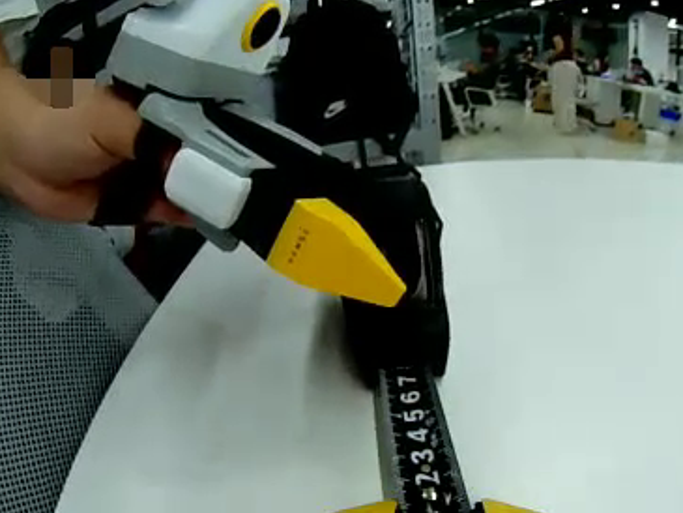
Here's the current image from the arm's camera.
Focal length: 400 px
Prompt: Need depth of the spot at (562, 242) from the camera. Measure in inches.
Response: 11.2 inches

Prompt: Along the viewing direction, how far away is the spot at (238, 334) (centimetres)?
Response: 25.7 centimetres

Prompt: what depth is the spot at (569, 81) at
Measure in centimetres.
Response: 392.2 centimetres

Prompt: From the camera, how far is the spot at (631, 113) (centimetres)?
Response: 346.0 centimetres

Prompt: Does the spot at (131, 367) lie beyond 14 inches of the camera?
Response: no

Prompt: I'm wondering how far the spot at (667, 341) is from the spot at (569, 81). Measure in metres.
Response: 5.027 metres

